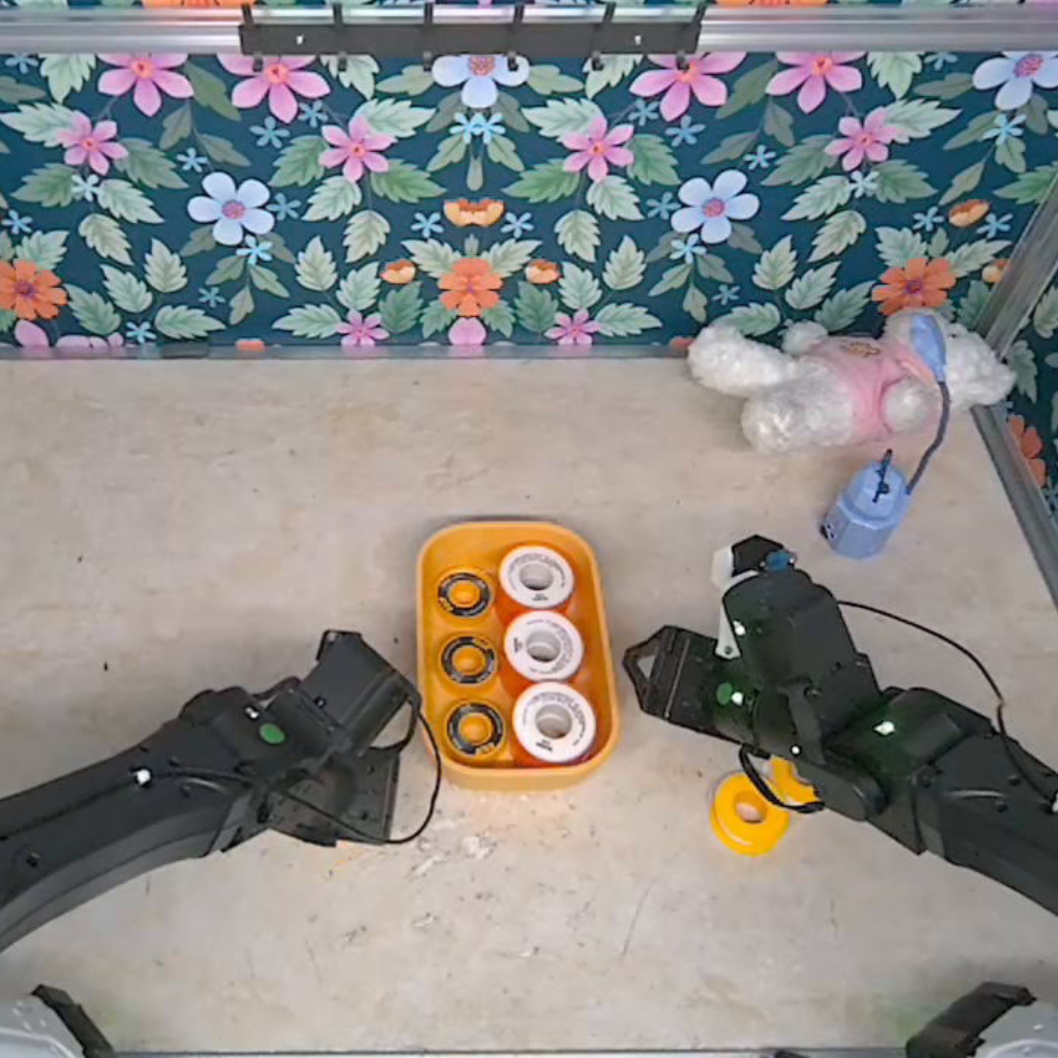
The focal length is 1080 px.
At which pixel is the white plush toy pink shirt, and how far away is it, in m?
(801, 388), 1.057 m
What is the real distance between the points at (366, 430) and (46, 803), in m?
0.68
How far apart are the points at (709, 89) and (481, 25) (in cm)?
23.5
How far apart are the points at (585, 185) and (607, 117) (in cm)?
7.8
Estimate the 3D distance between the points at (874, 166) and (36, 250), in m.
0.87
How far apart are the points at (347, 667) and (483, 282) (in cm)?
60.6
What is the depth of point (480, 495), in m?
1.11
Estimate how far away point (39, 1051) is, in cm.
60.3
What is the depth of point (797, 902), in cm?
85.3
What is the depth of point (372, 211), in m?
1.12
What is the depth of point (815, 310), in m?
1.22
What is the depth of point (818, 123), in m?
1.04
